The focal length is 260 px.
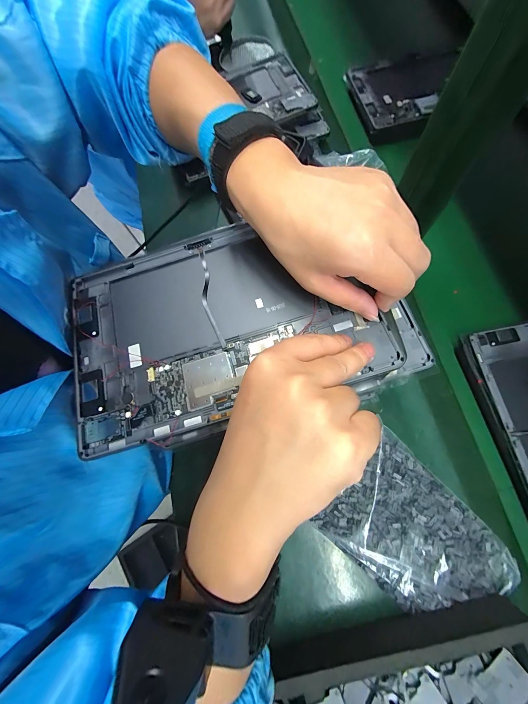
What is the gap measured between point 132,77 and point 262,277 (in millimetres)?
181

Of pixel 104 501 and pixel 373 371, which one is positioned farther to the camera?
pixel 104 501

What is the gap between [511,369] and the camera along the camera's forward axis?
0.332 m

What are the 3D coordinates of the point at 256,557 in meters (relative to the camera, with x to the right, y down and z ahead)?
(-0.004, 0.096, 0.121)

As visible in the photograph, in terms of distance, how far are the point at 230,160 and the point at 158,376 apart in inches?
6.49

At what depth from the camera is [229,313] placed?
22.5 cm

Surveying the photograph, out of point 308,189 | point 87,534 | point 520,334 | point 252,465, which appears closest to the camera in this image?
point 252,465

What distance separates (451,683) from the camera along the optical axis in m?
0.245

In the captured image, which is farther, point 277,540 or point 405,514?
point 405,514

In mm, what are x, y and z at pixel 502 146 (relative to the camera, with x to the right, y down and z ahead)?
(410, -353, 447)

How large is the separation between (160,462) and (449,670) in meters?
0.348

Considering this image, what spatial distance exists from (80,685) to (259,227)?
0.308m

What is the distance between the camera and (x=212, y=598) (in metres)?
0.125

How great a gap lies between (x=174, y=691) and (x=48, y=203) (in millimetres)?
320

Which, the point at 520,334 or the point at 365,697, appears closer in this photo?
the point at 365,697

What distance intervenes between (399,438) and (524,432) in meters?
0.141

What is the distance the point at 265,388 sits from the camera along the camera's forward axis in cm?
12.6

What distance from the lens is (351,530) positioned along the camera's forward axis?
11.82 inches

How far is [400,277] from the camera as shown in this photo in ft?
0.513

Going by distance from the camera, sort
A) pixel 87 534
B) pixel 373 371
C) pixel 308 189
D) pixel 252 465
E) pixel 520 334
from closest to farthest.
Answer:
1. pixel 252 465
2. pixel 308 189
3. pixel 373 371
4. pixel 87 534
5. pixel 520 334

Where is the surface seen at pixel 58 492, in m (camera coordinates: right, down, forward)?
(-0.154, 0.105, 0.194)

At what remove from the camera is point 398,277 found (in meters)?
0.155

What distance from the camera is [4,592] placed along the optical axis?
161 mm
